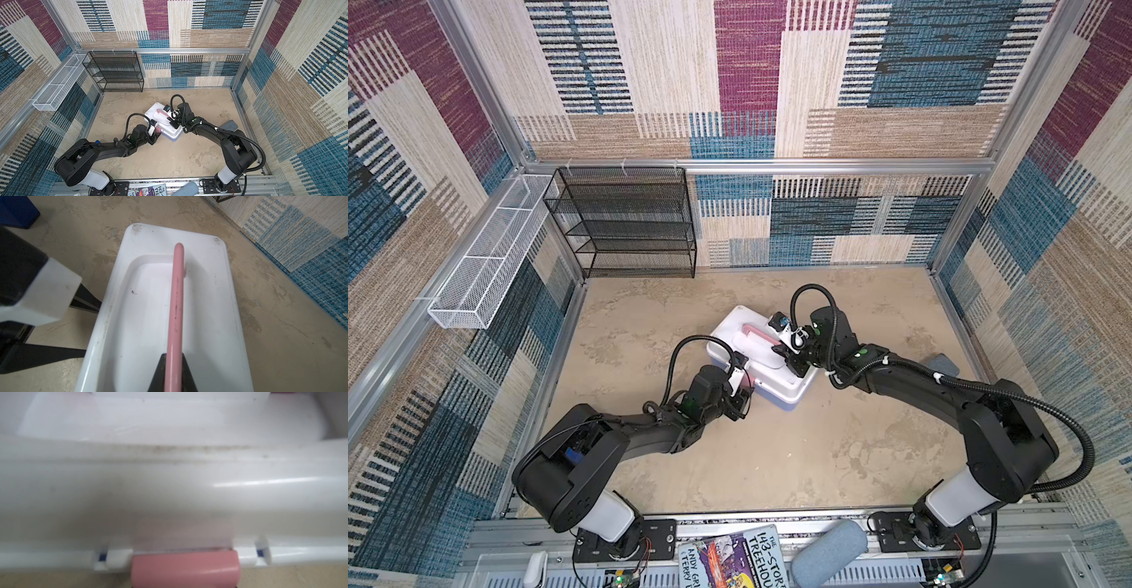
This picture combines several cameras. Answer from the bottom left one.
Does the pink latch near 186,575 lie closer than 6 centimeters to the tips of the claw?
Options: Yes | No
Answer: Yes
